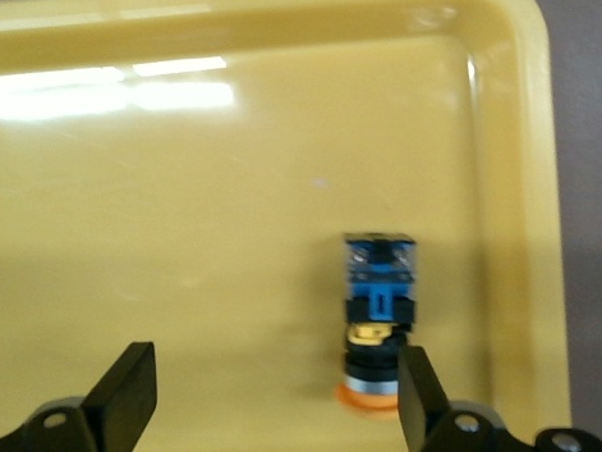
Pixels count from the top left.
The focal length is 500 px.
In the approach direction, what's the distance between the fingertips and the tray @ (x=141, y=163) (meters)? 0.084 meters
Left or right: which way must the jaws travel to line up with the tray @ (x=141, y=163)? left
